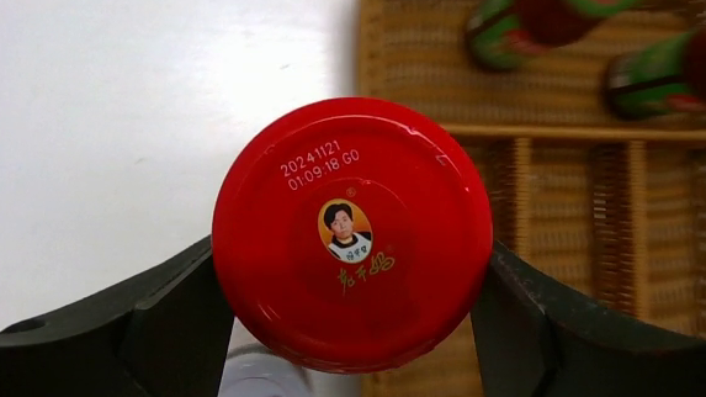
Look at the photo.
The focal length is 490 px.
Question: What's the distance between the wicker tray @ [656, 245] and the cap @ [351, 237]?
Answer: ~36.0 centimetres

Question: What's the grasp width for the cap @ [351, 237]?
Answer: ~6.5 centimetres

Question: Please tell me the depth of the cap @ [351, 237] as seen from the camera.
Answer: ~11.0 centimetres

